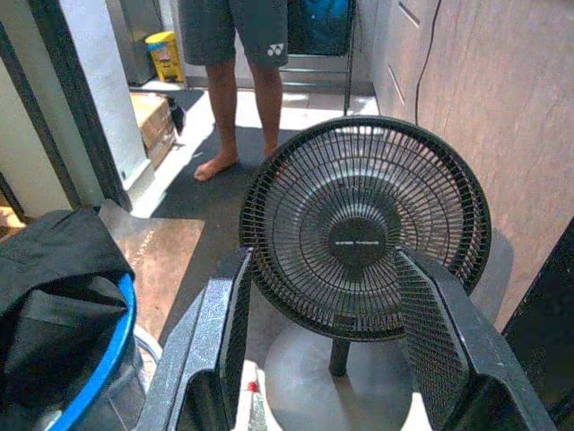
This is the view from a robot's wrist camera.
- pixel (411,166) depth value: 0.460m.
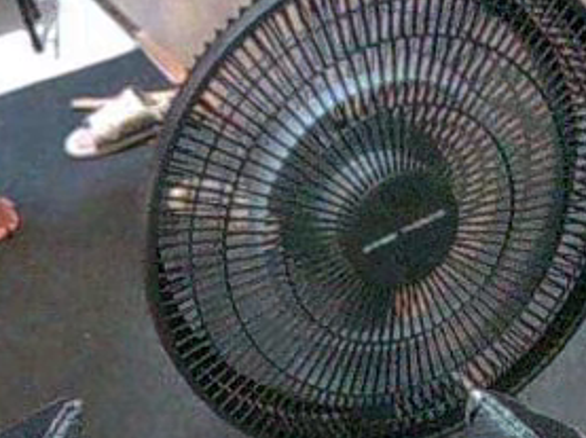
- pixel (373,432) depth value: 0.609m.
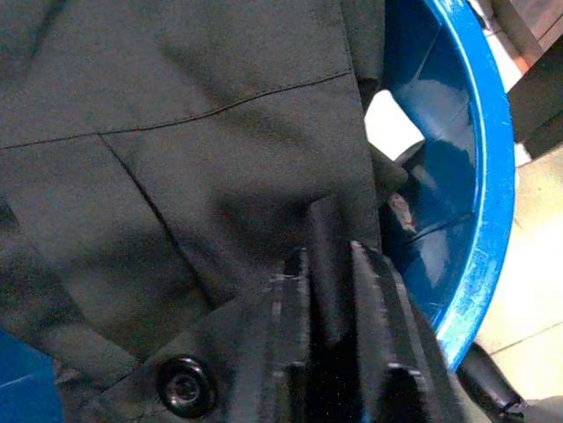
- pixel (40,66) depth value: 0.128m.
